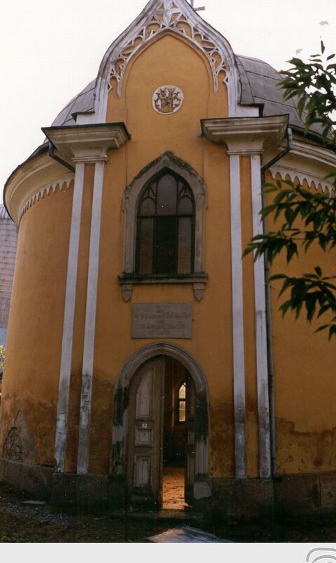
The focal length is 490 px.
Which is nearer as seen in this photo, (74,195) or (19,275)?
(74,195)

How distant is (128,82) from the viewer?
10320mm

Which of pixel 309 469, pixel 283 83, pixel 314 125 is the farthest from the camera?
pixel 314 125

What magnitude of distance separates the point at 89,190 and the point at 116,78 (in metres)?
2.51

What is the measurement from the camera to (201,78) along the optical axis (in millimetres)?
10064

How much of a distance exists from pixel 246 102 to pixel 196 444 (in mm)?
7198

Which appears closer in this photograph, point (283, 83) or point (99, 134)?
point (283, 83)

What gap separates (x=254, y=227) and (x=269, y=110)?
3689 mm

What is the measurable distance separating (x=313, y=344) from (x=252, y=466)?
2.57 metres

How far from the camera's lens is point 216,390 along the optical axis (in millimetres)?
8736

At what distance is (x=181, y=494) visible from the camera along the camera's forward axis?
9.98m

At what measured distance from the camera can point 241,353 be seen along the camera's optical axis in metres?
8.69

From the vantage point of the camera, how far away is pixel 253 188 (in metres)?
9.34

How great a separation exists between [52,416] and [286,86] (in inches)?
290

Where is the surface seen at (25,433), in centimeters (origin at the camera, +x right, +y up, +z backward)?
(-291, -311, -1008)

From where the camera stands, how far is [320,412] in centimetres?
914

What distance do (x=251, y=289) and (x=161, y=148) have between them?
3.37 meters

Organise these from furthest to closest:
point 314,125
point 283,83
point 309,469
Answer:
point 314,125 → point 309,469 → point 283,83

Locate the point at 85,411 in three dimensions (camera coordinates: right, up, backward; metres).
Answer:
(-1.49, -2.36, -8.90)

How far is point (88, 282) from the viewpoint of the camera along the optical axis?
30.9ft

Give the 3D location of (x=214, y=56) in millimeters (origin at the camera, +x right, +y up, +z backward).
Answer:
(945, 4622, -10094)

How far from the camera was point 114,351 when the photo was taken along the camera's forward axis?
9122 mm
